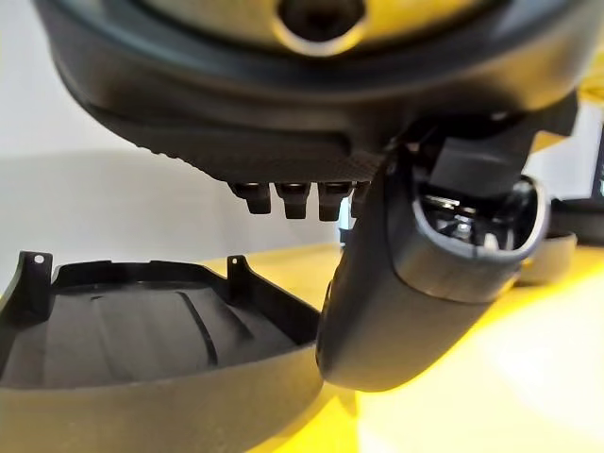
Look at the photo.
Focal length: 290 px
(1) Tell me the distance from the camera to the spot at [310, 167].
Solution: 7.2 centimetres
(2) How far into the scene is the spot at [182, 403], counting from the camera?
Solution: 10.1 centimetres
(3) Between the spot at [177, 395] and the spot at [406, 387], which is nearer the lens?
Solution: the spot at [177, 395]
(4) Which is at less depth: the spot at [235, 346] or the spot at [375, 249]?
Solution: the spot at [375, 249]
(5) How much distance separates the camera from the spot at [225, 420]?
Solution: 10.8 centimetres
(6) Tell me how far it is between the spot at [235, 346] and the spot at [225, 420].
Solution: 9.6 centimetres
